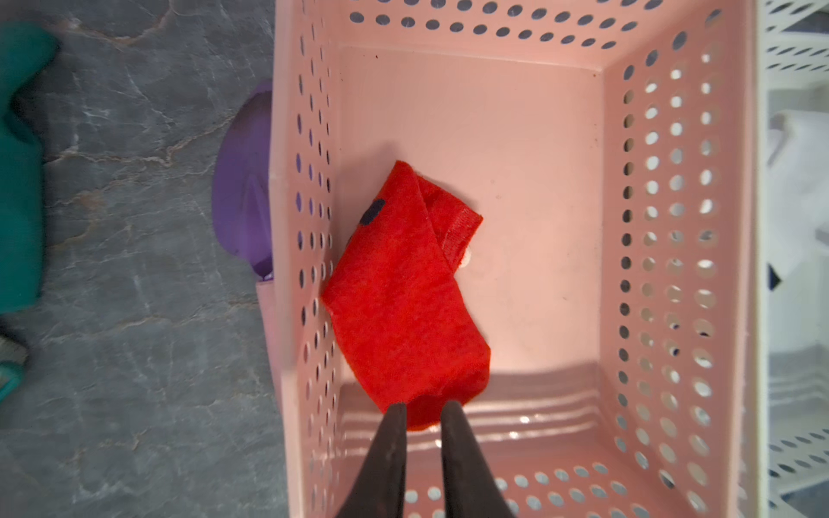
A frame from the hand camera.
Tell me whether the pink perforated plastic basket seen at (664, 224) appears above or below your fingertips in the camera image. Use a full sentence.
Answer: The pink perforated plastic basket seen at (664, 224) appears above the fingertips in the camera image.
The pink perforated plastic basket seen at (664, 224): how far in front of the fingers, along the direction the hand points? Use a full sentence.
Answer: The along-axis distance from the fingertips to the pink perforated plastic basket seen at (664, 224) works out to 10 centimeters.
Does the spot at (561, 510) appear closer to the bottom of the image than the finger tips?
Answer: Yes.
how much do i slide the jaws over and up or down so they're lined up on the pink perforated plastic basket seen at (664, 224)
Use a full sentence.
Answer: In the wrist camera view, aligning the jaws with the pink perforated plastic basket seen at (664, 224) takes a move of 15 centimeters right and 3 centimeters up.
